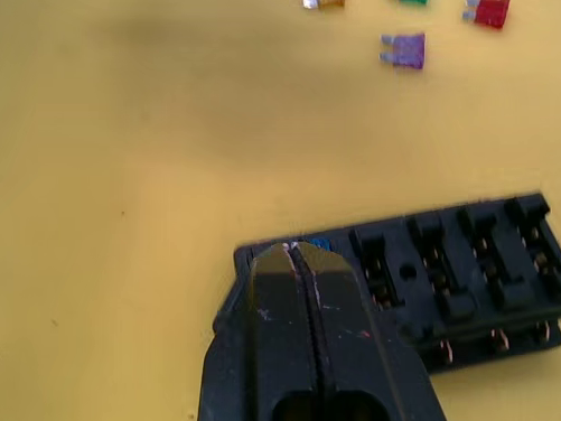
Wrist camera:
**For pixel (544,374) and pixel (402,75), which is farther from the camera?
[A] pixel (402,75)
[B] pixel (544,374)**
[A] pixel (402,75)

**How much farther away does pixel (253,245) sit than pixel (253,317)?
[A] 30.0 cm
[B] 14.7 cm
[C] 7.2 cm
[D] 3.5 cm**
[C] 7.2 cm

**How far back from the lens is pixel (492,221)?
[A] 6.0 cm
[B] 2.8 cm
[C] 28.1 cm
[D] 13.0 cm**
[D] 13.0 cm

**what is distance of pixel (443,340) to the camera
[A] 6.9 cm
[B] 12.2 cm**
[B] 12.2 cm

